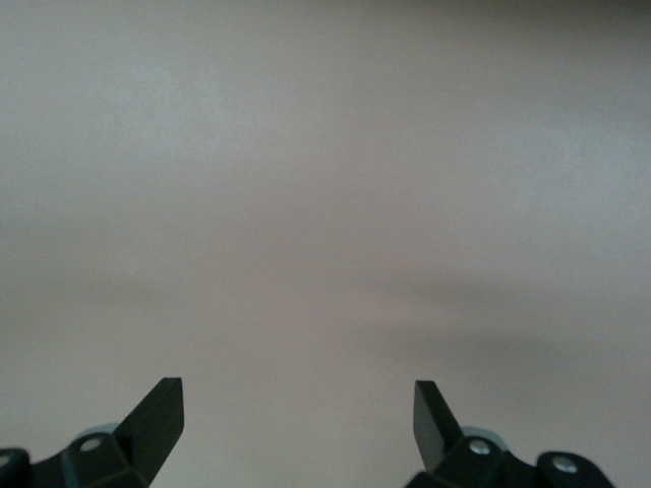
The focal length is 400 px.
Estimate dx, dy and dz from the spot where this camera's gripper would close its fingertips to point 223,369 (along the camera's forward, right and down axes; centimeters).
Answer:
(42.3, -14.6, 12.6)

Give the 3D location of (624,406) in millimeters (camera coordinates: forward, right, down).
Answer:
(576, 437, 237)

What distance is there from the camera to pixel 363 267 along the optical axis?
0.556 meters

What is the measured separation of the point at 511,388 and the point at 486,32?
0.498 m

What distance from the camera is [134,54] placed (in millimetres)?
519

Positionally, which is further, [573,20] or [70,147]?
[70,147]

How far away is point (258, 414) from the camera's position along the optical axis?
597mm

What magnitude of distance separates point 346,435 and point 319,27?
0.581m

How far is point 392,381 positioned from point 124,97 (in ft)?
1.803

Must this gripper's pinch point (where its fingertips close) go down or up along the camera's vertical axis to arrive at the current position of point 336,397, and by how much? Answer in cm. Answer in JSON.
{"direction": "down", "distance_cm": 16.7}

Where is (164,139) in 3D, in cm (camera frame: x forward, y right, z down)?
(53.6, -22.4, -14.5)

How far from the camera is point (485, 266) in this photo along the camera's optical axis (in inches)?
21.70

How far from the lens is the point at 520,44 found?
0.504 metres

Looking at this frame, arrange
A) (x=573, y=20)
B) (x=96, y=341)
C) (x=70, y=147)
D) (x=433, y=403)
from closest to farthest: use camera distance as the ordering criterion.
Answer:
1. (x=433, y=403)
2. (x=573, y=20)
3. (x=70, y=147)
4. (x=96, y=341)

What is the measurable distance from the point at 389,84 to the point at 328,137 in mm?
105

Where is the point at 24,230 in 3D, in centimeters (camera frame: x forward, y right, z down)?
(56.1, -43.6, -2.2)

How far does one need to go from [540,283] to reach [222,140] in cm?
48.6

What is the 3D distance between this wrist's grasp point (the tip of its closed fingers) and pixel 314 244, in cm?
39.4

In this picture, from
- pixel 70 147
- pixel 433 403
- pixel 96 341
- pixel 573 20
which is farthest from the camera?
pixel 96 341

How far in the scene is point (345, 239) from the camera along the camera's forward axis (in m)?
0.551

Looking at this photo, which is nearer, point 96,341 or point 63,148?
point 63,148

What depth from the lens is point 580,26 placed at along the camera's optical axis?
49.9 centimetres

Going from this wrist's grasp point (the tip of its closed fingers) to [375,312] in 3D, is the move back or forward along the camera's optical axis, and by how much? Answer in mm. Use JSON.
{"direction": "forward", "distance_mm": 402}

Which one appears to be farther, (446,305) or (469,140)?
(446,305)

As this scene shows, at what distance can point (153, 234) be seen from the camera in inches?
21.93

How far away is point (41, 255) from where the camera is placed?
22.29 inches

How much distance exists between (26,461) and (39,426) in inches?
26.22
